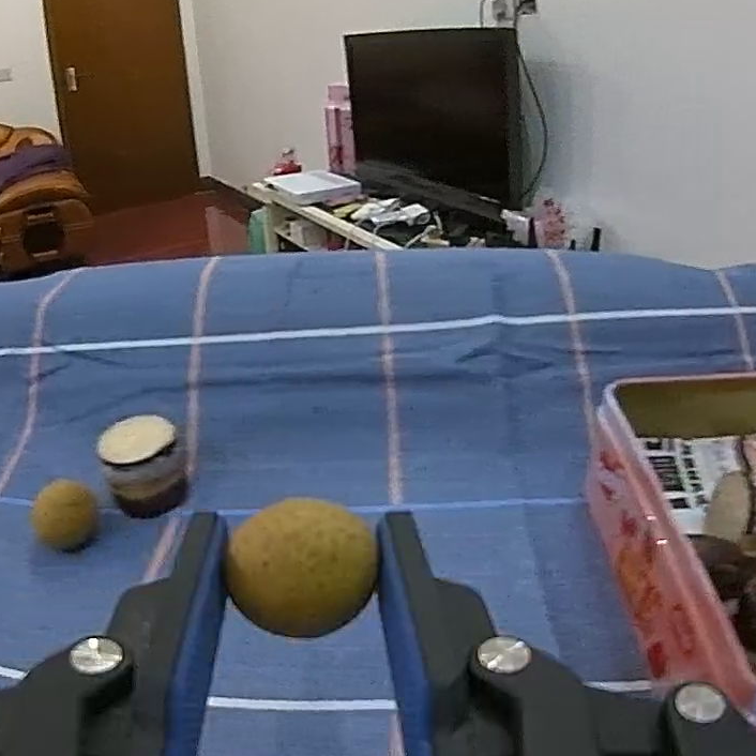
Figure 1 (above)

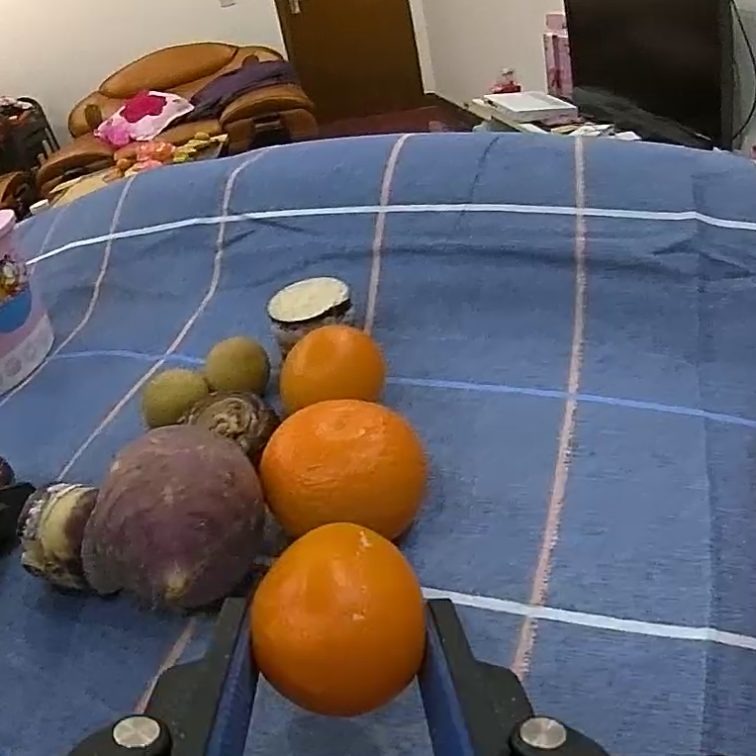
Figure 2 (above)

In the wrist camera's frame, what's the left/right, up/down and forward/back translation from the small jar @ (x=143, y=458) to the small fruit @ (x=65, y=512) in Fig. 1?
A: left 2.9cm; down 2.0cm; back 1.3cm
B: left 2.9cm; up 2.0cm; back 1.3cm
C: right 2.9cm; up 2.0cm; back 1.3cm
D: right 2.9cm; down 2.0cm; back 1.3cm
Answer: A
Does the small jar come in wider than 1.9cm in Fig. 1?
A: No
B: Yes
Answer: B
